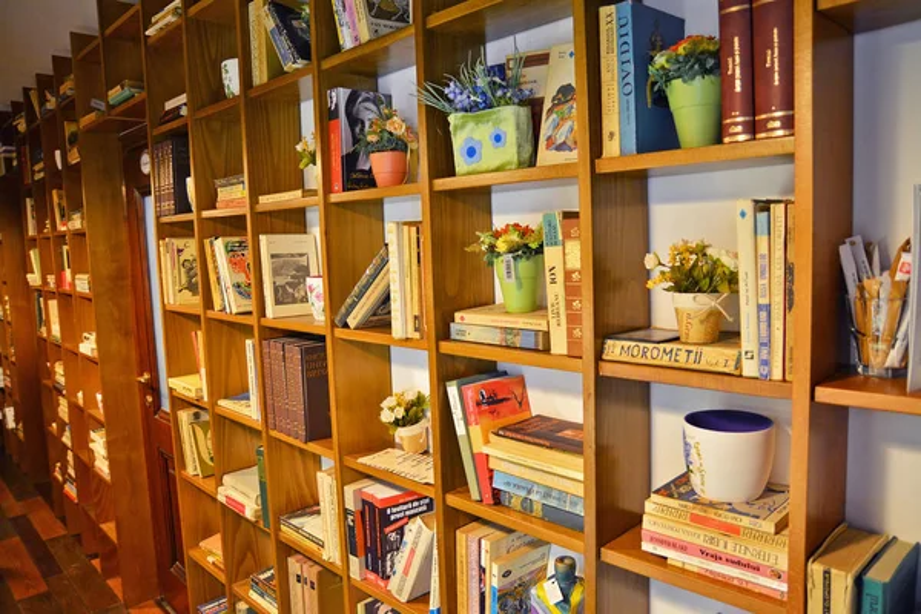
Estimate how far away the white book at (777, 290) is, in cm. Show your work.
Opposite edges: (778, 203), (778, 380)
Real span ≈ 26.1 cm
Span in pixels = 380 - 203 = 177 px
Focal length ≈ 710 px
Distance from the camera = focal length × real span / span in pixels = 710 × 26.1 / 177 = 104.7 cm
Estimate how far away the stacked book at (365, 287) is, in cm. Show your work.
Opposite edges: (388, 249), (336, 325)
Real span ≈ 23.4 cm
Span in pixels = √((388 - 336)² + (325 - 249)²) = 92 px
Distance from the camera = focal length × real span / span in pixels = 710 × 23.4 / 92 = 180.6 cm
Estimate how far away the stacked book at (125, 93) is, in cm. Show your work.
Opposite edges: (107, 102), (142, 82)
Real span ≈ 15.8 cm
Span in pixels = √((142 - 107)² + (102 - 82)²) = 40 px
Distance from the camera = focal length × real span / span in pixels = 710 × 15.8 / 40 = 280.4 cm
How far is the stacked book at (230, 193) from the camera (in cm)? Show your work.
Opposite edges: (231, 176), (231, 208)
Real span ≈ 10.6 cm
Span in pixels = 208 - 176 = 32 px
Distance from the camera = focal length × real span / span in pixels = 710 × 10.6 / 32 = 235.2 cm
